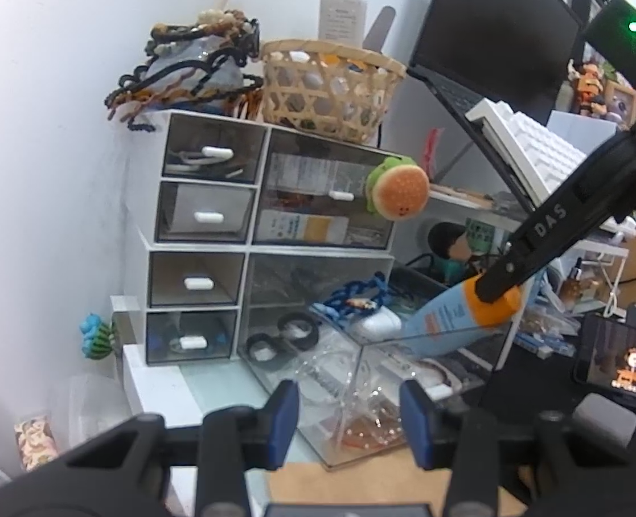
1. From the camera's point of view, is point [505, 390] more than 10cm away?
Yes
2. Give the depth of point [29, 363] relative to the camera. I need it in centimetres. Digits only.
36.8
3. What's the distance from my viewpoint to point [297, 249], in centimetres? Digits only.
33.1
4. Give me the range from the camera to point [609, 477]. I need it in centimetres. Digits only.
5.6
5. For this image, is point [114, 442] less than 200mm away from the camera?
Yes
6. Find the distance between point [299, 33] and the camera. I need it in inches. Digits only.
16.7
